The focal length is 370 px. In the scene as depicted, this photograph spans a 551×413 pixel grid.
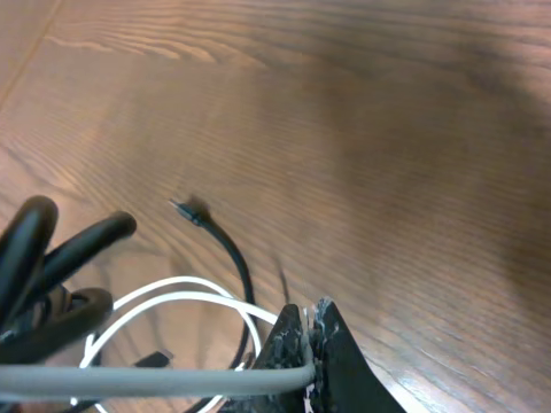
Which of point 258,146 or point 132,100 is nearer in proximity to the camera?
point 258,146

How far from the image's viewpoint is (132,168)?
390 millimetres

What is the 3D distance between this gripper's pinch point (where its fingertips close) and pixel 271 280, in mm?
157

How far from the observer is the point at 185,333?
27.7cm

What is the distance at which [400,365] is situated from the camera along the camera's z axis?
0.188 m

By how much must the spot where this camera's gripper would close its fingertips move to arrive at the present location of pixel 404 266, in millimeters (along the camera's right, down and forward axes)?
(66, -1, 109)

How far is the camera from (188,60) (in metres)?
0.404

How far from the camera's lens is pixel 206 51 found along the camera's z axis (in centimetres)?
39.2

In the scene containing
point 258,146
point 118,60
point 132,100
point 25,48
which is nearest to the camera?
point 258,146

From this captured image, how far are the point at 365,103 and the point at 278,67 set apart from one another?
0.100m

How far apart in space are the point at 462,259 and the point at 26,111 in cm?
68.2

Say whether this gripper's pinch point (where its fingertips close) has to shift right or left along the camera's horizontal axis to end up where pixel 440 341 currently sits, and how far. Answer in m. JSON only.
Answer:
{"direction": "right", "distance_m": 0.077}

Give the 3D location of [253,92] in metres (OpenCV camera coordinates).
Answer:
(-0.019, -0.100, 0.327)

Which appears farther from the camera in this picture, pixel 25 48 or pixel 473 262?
pixel 25 48

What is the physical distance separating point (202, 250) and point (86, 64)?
0.416 metres

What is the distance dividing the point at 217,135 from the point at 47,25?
0.597m

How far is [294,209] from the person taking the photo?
0.852 ft

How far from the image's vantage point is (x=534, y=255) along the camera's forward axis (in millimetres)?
171

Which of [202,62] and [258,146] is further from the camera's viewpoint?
[202,62]

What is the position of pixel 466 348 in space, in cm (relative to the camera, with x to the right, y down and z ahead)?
(9.3, 6.9, 17.4)

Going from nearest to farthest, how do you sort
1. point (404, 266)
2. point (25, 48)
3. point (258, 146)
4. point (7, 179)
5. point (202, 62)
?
1. point (404, 266)
2. point (258, 146)
3. point (202, 62)
4. point (7, 179)
5. point (25, 48)

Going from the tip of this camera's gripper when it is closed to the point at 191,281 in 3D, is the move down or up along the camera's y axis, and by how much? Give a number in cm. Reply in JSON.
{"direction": "down", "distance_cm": 2.3}

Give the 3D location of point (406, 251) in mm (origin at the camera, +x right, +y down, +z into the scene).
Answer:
(74, 26, 206)

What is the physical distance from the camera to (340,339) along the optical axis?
74 millimetres

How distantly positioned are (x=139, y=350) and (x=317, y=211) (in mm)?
180

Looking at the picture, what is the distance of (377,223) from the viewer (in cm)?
22.2

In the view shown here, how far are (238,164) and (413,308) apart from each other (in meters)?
0.177
